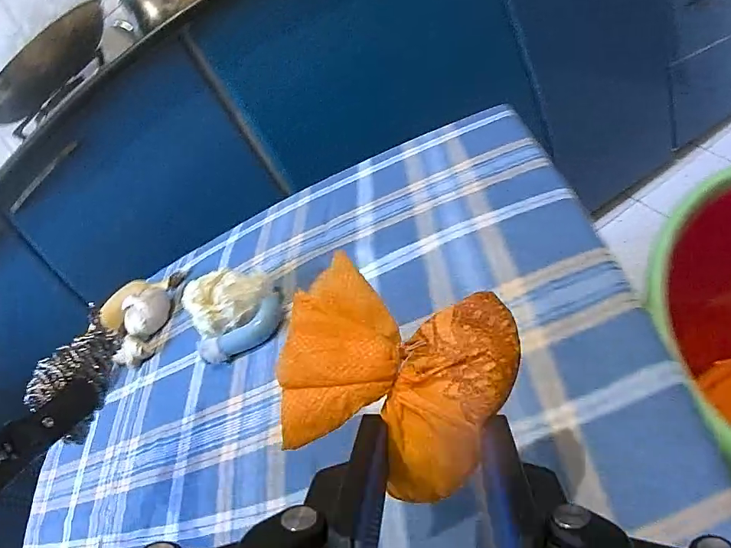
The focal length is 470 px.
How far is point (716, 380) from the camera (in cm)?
36.9
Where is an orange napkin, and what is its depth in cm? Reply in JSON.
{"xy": [343, 359], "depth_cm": 11.9}
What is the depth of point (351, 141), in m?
0.690
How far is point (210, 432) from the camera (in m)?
0.282
